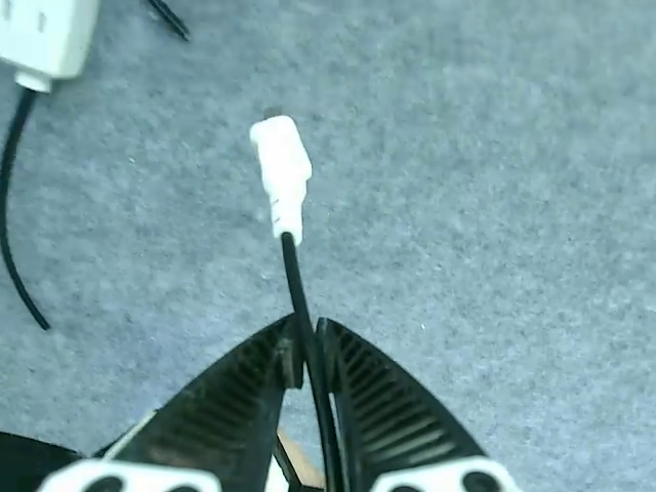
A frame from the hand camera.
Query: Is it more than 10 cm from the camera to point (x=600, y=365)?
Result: yes
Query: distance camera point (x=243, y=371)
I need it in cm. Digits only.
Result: 10
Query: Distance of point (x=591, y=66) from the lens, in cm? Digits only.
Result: 18
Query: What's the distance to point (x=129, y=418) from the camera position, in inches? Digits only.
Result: 10
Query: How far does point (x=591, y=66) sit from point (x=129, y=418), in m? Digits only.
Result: 0.28
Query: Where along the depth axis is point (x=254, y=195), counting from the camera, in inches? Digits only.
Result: 8
